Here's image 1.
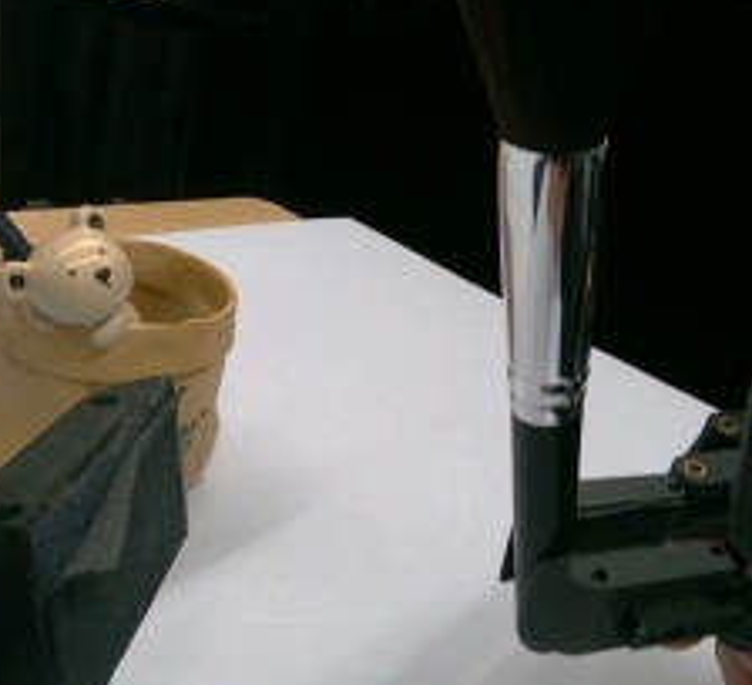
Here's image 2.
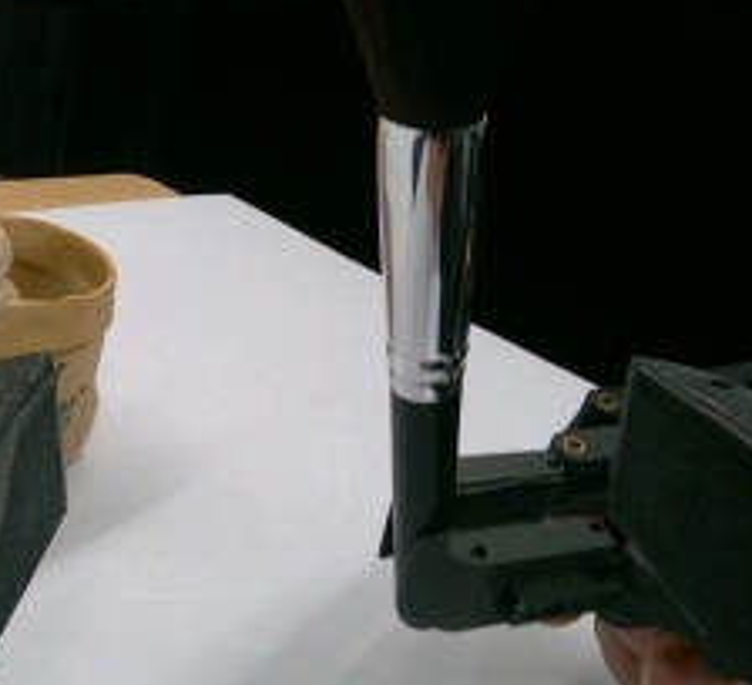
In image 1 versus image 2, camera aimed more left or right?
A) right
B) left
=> B) left
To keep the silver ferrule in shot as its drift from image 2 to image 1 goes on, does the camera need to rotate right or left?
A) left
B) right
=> B) right
